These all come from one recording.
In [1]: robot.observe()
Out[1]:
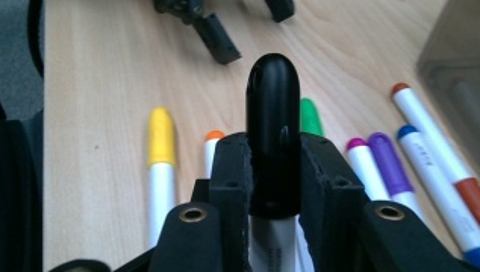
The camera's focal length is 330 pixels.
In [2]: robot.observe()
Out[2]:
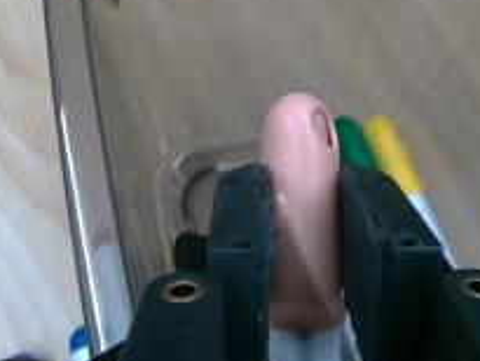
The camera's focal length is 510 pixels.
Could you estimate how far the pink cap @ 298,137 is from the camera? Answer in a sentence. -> The camera sees the pink cap @ 298,137 at a depth of 105 millimetres.
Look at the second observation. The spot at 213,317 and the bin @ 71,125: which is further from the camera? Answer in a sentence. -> Ranking the spot at 213,317 and the bin @ 71,125 by depth, the farther comes out as the bin @ 71,125.
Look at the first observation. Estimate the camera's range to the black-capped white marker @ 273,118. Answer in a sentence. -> Measured from the camera, the black-capped white marker @ 273,118 is 98 millimetres away.
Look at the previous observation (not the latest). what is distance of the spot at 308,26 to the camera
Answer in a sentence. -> Seen from the camera, the spot at 308,26 lies at a depth of 313 millimetres.
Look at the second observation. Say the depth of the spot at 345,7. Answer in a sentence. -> Along the camera's viewing axis, the spot at 345,7 is 208 millimetres out.
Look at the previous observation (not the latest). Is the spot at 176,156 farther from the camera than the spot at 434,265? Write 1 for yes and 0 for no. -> 1
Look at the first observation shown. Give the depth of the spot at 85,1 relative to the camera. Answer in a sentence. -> The z-distance from the camera to the spot at 85,1 is 314 millimetres.
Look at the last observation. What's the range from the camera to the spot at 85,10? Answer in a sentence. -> The z-distance from the camera to the spot at 85,10 is 137 millimetres.
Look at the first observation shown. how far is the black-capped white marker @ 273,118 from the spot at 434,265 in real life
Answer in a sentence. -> The direct distance between the spot at 434,265 and the black-capped white marker @ 273,118 works out to 56 millimetres.
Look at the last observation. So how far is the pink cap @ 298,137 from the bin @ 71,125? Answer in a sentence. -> The actual distance between the pink cap @ 298,137 and the bin @ 71,125 is close to 54 millimetres.
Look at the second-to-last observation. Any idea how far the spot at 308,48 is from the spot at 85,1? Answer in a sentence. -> The estimated distance from the spot at 85,1 to the spot at 308,48 is 215 millimetres.
